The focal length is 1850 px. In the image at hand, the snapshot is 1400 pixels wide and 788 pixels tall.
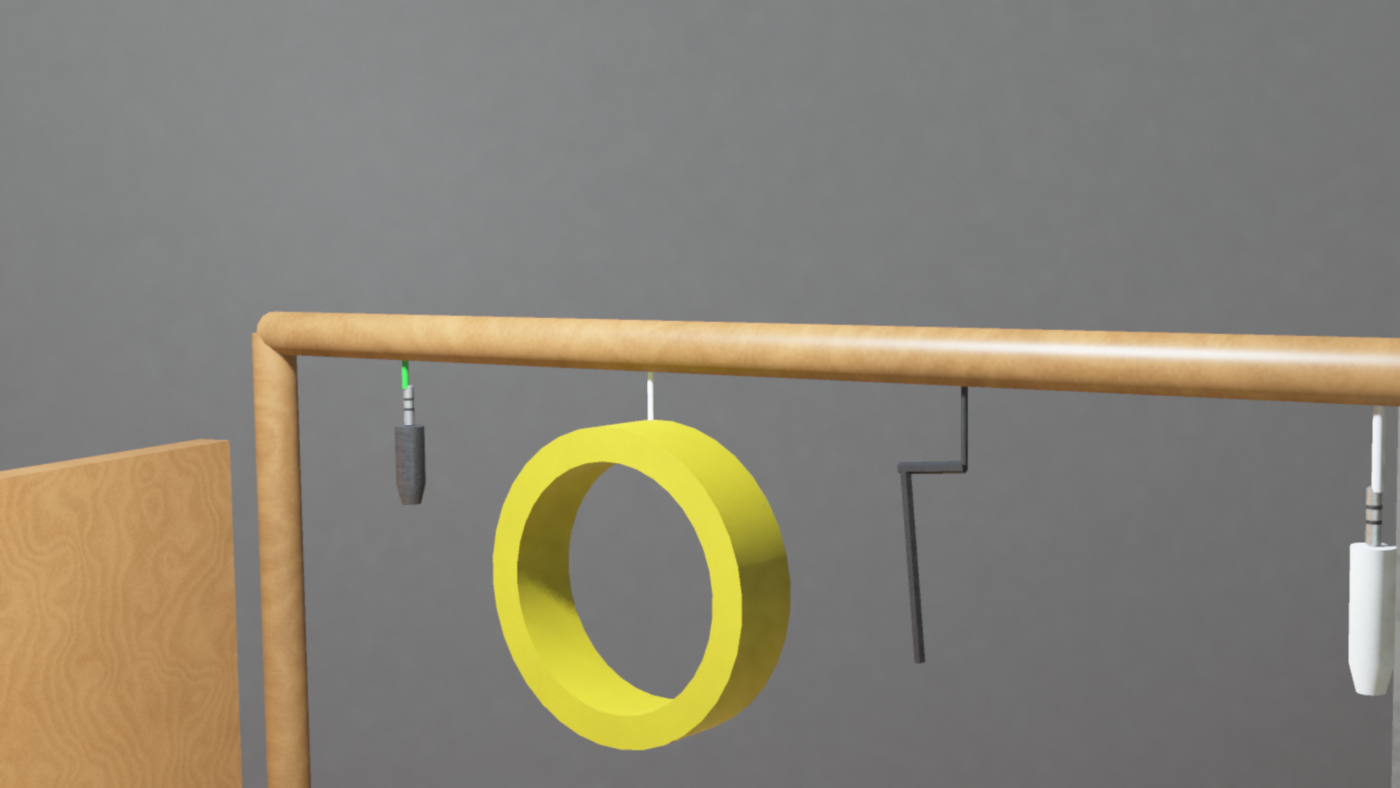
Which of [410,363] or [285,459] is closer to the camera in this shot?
[285,459]

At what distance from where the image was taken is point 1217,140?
3.721 metres

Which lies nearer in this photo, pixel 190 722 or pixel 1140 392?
pixel 1140 392

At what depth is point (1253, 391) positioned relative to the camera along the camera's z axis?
1.441 ft

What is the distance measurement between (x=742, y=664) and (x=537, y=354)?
123 mm

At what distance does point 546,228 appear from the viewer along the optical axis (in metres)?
3.523

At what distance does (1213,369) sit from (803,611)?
3254mm

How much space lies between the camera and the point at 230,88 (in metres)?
3.410

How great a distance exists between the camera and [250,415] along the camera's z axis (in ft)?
11.368

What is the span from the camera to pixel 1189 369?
0.446m

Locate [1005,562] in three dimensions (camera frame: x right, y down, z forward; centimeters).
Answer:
(61.4, 33.9, 372.4)

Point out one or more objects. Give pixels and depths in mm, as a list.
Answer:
- plug (1372,604): 427 mm

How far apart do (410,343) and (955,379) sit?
0.686 feet

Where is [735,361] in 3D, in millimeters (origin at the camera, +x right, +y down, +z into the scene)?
(10, -9, 534)

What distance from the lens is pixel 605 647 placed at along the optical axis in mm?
3609

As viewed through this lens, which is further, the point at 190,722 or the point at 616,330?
the point at 190,722

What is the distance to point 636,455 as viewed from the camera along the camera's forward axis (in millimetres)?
538

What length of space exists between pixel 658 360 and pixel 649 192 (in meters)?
3.021
